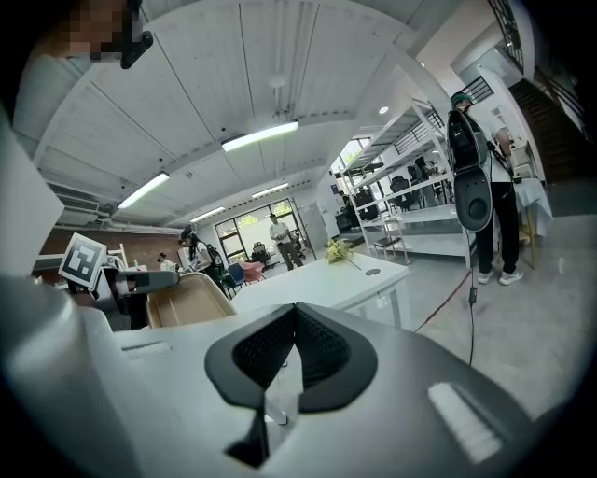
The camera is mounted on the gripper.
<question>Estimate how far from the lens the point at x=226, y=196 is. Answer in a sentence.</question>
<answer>The camera's distance to the point at x=226, y=196 comes out to 3.74 m.</answer>
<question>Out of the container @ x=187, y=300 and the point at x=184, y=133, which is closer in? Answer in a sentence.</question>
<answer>Checking the container @ x=187, y=300 against the point at x=184, y=133, the one with less depth is the container @ x=187, y=300.</answer>
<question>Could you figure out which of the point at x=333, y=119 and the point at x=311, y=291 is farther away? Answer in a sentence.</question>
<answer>Between the point at x=333, y=119 and the point at x=311, y=291, the greater distance from the camera belongs to the point at x=333, y=119.</answer>
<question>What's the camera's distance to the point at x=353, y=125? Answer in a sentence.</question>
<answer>The point at x=353, y=125 is at a depth of 2.40 m.</answer>
